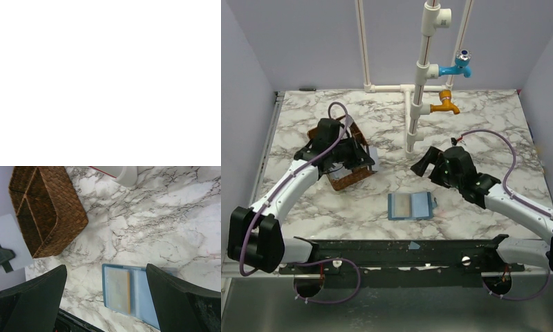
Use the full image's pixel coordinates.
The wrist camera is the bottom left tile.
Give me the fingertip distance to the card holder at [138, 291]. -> The distance separating the card holder at [138, 291] from the fingertips is 13.1 centimetres.
